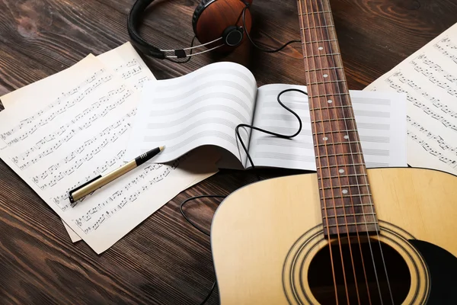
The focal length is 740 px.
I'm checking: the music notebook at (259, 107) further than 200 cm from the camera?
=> No
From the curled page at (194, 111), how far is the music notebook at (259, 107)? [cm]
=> About 9 cm
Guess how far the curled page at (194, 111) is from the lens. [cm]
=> About 98 cm
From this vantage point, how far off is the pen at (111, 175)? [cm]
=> About 96 cm
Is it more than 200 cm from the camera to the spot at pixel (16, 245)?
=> No
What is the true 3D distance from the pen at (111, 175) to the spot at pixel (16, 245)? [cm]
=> About 15 cm
